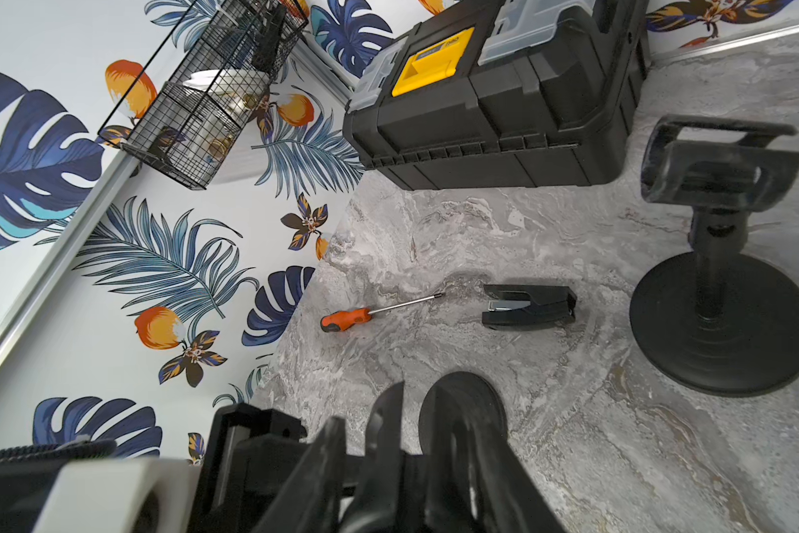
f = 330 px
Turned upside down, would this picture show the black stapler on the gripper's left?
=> yes
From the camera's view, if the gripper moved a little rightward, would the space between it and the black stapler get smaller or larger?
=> smaller
